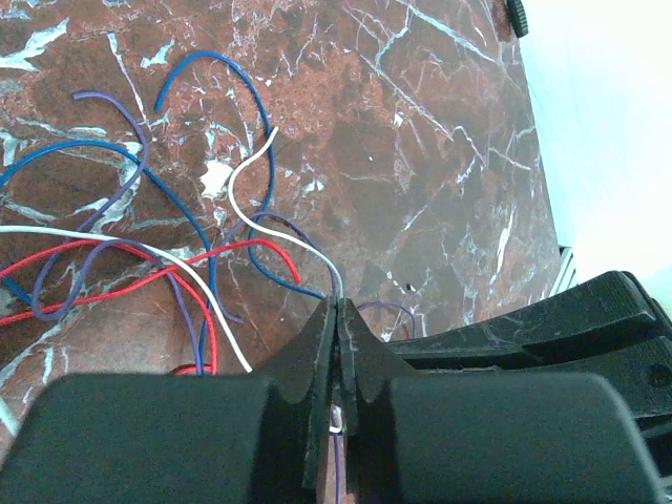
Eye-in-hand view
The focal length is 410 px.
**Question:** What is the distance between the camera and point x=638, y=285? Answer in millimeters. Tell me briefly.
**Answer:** The depth of point x=638, y=285 is 154 mm.

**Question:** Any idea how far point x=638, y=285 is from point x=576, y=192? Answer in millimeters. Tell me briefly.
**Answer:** A string stretched from point x=638, y=285 to point x=576, y=192 would measure 557 mm.

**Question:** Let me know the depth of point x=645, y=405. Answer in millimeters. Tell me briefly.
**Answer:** The distance between the lens and point x=645, y=405 is 127 mm.

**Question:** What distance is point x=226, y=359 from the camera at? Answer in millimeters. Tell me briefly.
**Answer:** Point x=226, y=359 has a depth from the camera of 193 mm.

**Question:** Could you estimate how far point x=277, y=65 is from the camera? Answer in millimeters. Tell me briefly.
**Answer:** From where the picture was taken, point x=277, y=65 is about 225 mm away.

